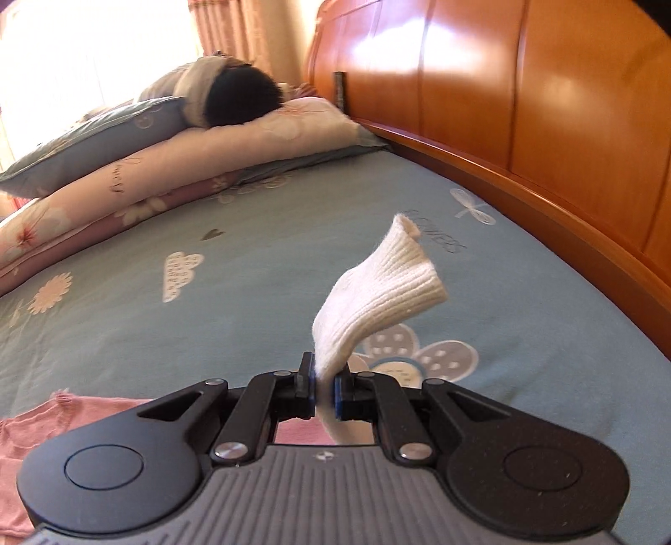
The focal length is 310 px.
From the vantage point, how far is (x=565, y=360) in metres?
0.231

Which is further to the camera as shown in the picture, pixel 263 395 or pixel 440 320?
pixel 440 320

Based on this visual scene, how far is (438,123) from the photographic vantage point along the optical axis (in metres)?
0.540

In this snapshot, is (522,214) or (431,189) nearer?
(522,214)

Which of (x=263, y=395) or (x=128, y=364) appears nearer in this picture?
(x=263, y=395)

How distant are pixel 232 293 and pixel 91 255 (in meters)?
0.497

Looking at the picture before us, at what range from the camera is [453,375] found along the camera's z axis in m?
0.256

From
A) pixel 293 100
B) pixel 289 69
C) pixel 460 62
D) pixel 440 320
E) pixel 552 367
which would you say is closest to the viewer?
pixel 552 367

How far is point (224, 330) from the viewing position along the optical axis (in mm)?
347

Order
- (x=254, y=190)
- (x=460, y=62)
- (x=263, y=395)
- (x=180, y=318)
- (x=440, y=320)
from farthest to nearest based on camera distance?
(x=254, y=190) → (x=460, y=62) → (x=180, y=318) → (x=440, y=320) → (x=263, y=395)

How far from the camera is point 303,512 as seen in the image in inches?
1.65

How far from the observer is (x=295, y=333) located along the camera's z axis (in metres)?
0.330

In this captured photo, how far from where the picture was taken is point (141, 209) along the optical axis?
0.666 meters

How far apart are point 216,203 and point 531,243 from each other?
0.618 meters

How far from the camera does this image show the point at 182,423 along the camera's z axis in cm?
6.4

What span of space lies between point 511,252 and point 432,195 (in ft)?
0.648

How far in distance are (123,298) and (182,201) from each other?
1.155ft

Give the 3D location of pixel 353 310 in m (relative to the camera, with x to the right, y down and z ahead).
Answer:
(0.010, 0.008, 0.110)

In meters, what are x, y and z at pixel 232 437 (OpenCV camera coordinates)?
(-0.020, 0.033, 0.061)

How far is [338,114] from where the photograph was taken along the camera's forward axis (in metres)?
0.694

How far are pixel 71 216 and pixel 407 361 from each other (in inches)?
31.17

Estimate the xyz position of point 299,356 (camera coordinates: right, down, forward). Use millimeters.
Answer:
(-25, 68, 306)

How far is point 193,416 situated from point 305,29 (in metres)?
2.081
